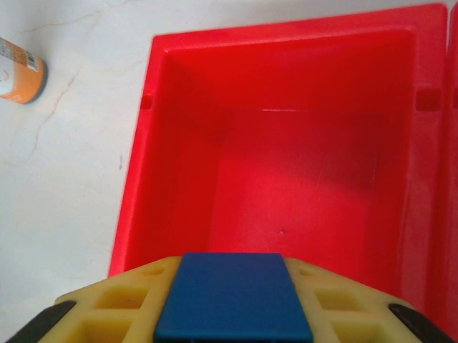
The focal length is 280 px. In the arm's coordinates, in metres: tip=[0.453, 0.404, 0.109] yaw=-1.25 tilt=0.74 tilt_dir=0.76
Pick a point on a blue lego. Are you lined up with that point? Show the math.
Blue lego: pixel (232, 296)
Going straight down, the gripper lands at: (231, 271)
Offset right in the image ~ 0.010 m
Offset up in the image ~ -0.001 m
Image right, in the arm's axes = (cos(yaw), sin(yaw)) = (cos(-1.25), sin(-1.25)) = (0.315, -0.949)
Image up, in the arm's axes = (-sin(yaw), cos(yaw)) = (0.949, 0.315)
Move = offset right * image right + offset up * image up = 0.010 * (0.315, -0.949) + (-0.001) * (0.949, 0.315) = (0.002, -0.010) m
Goal = tip + move = (0.453, 0.404) + (0.002, -0.010) = (0.455, 0.394) m
Distance to move = sqrt(0.002**2 + (-0.010)**2) = 0.010 m
Lined up (within 0.02 m)? 0.010 < 0.02, so yes
